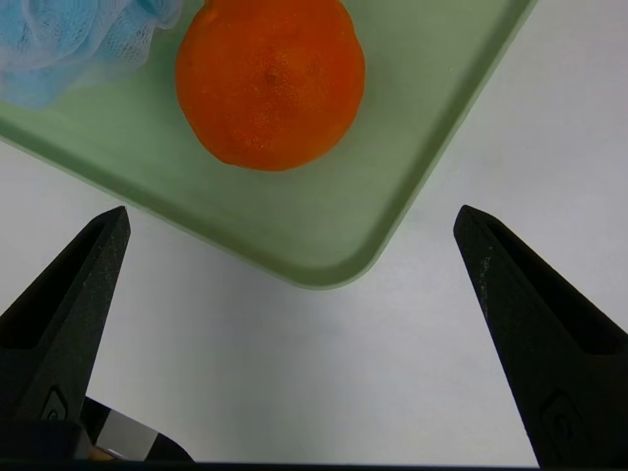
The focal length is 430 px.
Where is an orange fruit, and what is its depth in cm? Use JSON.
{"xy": [270, 81], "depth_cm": 13.9}
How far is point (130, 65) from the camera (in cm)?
16.3
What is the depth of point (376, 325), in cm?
23.8
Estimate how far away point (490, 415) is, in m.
0.245
